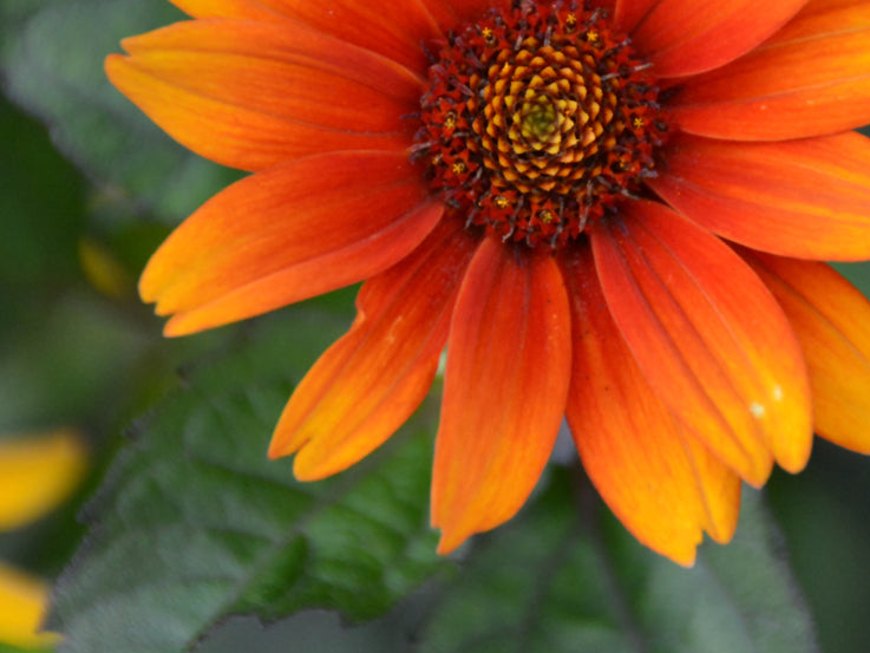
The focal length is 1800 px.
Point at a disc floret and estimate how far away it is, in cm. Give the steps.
Position in the image: (538, 121)
Endpoints: (435, 187), (638, 57)
Apparent size = sqrt((638 - 435)^2 + (187 - 57)^2) = 241 px
True size: about 1.7 cm
Distance = focal length * true size / apparent size = 1800 * 1.7 / 241 = 12.7 cm
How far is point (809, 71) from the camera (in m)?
0.118
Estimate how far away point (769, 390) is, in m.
0.112
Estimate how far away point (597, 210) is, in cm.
13.0
